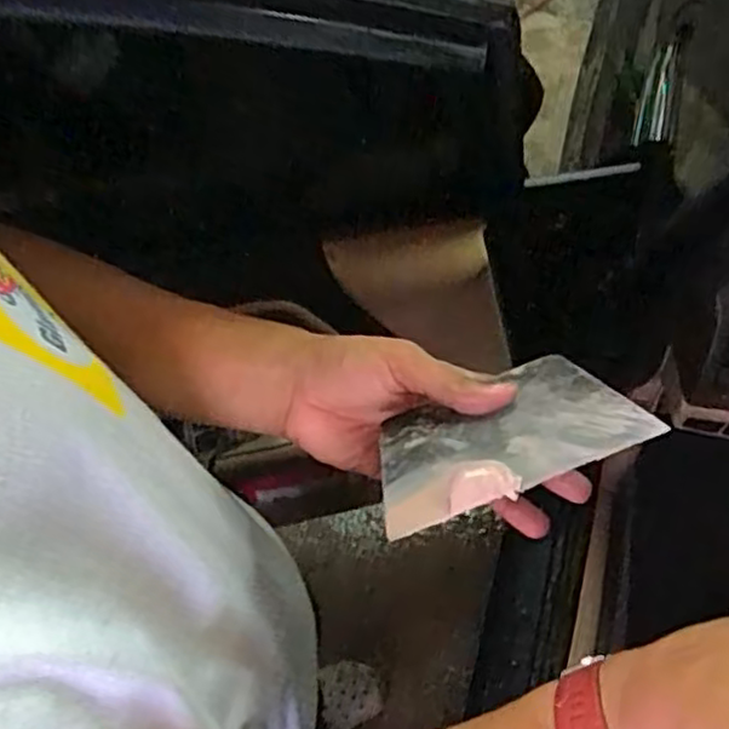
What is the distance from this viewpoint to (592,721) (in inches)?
11.50

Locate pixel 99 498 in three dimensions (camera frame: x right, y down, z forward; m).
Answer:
(-0.112, 0.058, 0.336)

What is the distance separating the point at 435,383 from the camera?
1.387 feet

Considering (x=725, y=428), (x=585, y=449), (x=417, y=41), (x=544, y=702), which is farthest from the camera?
(x=725, y=428)

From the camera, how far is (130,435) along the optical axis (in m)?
0.366

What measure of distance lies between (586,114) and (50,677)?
1801mm

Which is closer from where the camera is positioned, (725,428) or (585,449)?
(585,449)

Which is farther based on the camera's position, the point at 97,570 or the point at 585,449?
the point at 585,449

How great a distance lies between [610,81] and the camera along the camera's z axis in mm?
1730

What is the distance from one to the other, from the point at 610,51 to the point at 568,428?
60.50 inches

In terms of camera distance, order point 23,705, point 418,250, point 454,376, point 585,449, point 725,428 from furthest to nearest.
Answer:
point 725,428
point 418,250
point 454,376
point 585,449
point 23,705

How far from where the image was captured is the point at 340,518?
61.10 inches

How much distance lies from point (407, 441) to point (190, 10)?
23.7cm

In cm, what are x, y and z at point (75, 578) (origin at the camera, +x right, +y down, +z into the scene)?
(-11.7, 8.7, 31.9)

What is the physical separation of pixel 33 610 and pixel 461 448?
21.4cm

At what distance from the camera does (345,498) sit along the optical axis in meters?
1.056

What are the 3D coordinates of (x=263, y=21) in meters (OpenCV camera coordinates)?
(-0.050, -0.173, 0.413)

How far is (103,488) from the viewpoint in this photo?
33.8 cm

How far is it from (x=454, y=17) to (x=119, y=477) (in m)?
0.317

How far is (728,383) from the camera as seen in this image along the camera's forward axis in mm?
686

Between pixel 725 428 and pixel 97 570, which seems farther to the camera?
pixel 725 428

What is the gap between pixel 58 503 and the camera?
313 millimetres

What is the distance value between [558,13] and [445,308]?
167.9cm
